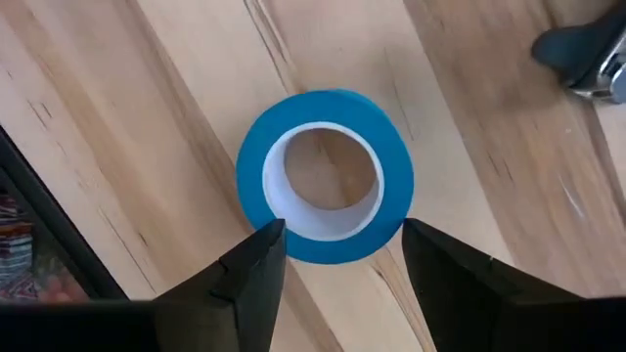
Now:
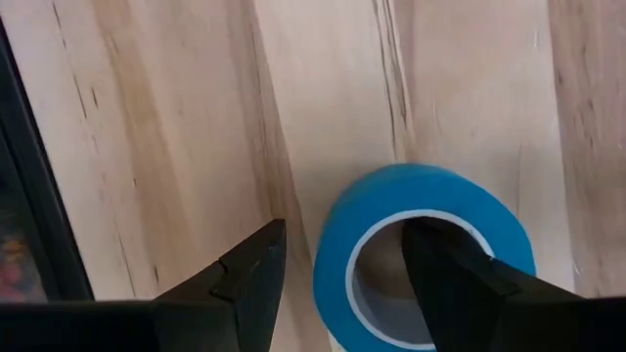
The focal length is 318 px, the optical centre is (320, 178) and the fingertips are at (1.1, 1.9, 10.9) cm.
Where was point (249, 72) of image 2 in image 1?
[151, 55]
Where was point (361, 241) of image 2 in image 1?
[266, 162]
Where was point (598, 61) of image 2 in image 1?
out of view
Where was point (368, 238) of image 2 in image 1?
[271, 158]
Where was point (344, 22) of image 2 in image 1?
out of view
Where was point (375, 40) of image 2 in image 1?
out of view
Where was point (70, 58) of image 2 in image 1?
[18, 84]
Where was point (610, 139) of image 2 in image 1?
[458, 15]
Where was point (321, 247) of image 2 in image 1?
[238, 170]
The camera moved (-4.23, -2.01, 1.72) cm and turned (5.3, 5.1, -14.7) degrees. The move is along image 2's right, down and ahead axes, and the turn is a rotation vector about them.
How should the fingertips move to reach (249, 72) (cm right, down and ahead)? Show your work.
In image 1: (151, 55)
Lens distortion: small
Without the rotation = (151, 55) rotated by (-5.3, -5.1, 14.7) degrees = (155, 40)
Shift in x = 155 − 249 = -94 px
Pixels from centre = 155 − 320 = -165 px
Depth = (focal length × move right − pixels from centre × move ahead) ÷ shift = (318 × (-4.23) − (-165) × 1.72) ÷ (-94) = (-1345.14 − (-283.8)) ÷ (-94) = -1061.34 ÷ (-94) = 11.3 cm
Right of the camera = (x − centre x) × depth ÷ focal length = (249 − 320) × 11.3 ÷ 318 = -2.5 cm
Down from the camera = (y − centre y) × depth ÷ focal length = (72 − 178) × 11.3 ÷ 318 = -3.8 cm
Offset = (right, down, depth) − fingertips = (-2.5, -3.8, 11.3) − (1.1, 1.9, 10.9) = (-3.6, -5.7, 0.4) cm
If I closed now, would that point be between the fingertips? no
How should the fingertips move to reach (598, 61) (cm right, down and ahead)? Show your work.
In image 1: out of view, so can't triangulate
Depth by eye ≈ 9.5 cm
Right of the camera = (x − centre x) × depth ÷ focal length = (598 − 320) × 9.5 ÷ 318 = 8.3 cm
Down from the camera = (y − centre y) × depth ÷ focal length = (61 − 178) × 9.5 ÷ 318 = -3.5 cm
Offset = (right, down, depth) − fingertips = (8.3, -3.5, 9.5) − (1.1, 1.9, 10.9) = (7.2, -5.4, -1.4) cm
If I closed now, would that point be between the fingertips? no
